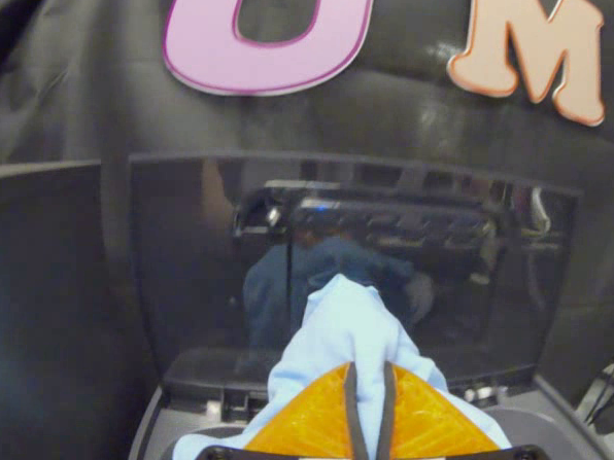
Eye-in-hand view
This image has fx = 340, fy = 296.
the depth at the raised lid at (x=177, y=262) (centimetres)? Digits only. 22.4
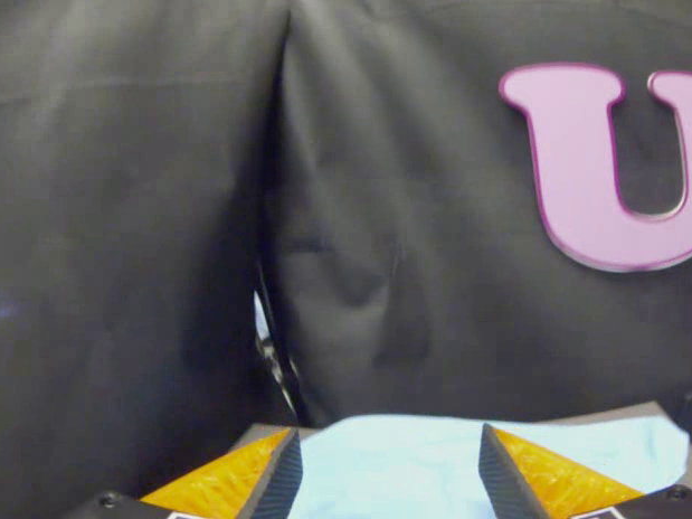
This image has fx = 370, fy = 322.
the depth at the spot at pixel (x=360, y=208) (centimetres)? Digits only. 42.4
